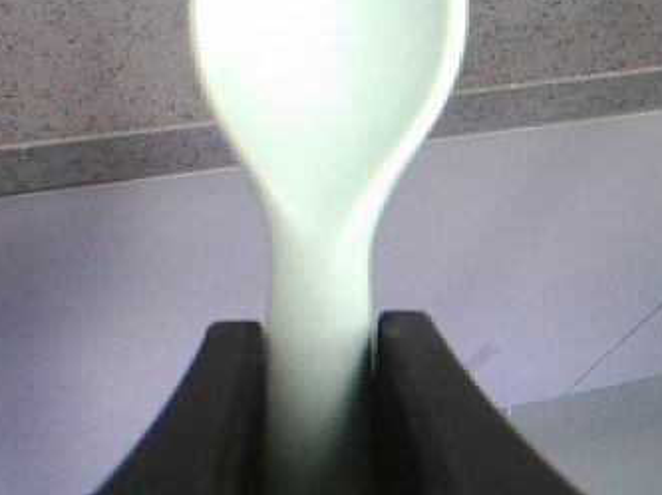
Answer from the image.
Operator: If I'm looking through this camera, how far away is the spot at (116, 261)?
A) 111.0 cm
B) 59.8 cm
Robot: B) 59.8 cm
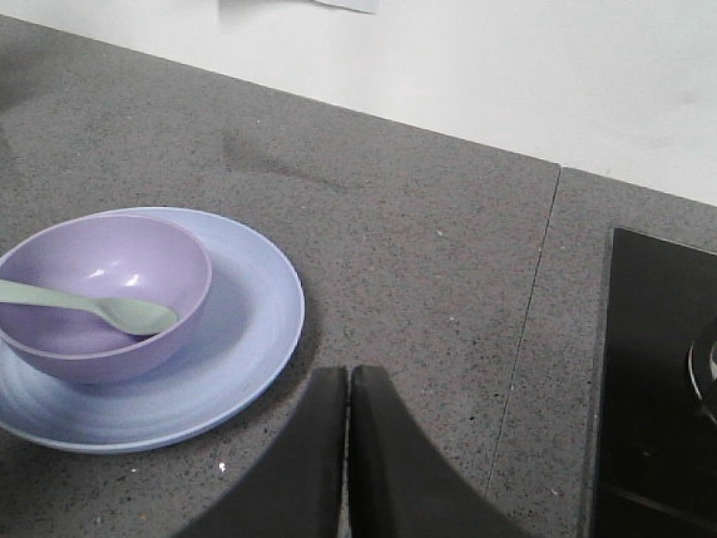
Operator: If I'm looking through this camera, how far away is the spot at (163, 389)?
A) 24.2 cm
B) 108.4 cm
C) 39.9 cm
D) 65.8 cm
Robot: C) 39.9 cm
